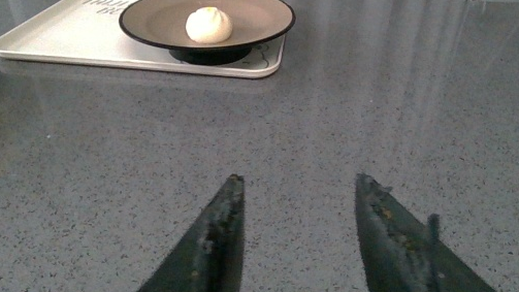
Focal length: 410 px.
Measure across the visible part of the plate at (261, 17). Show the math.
True size ≈ 20.9 cm
Opposite edges: (120, 25), (292, 25)
Size in the image = 292 - 120 = 172 px
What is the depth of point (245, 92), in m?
0.462
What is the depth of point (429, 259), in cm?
7.0
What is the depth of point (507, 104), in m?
0.448
